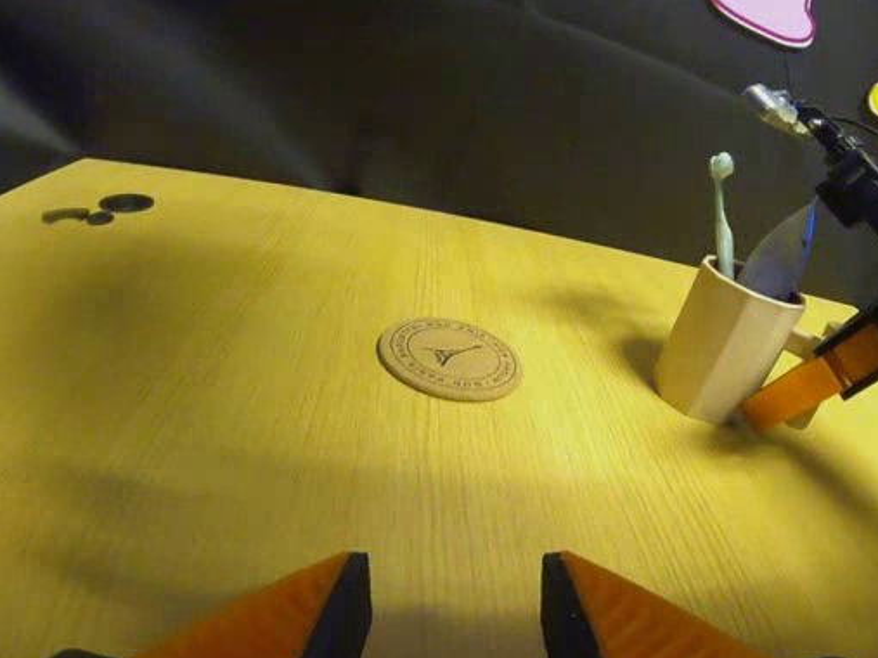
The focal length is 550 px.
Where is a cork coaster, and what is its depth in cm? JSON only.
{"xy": [442, 357], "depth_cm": 32.7}
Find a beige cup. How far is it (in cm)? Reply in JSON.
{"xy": [726, 343], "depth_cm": 31.1}
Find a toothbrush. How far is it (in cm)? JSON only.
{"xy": [726, 265], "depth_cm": 33.8}
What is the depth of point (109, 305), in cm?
28.7
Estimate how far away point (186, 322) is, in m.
0.295
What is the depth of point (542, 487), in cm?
24.5
